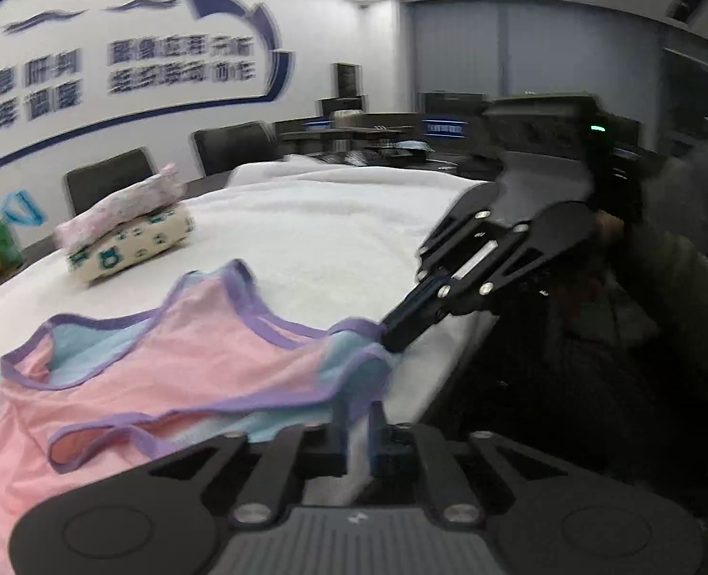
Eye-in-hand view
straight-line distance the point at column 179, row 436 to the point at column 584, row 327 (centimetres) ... 39.4
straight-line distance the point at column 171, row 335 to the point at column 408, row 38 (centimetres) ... 458.1
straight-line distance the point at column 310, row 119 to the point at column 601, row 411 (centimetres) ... 323.2
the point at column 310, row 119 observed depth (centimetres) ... 297.5
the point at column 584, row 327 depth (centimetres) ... 33.8
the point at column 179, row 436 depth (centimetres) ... 15.4
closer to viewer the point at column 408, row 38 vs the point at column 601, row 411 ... point at column 601, row 411
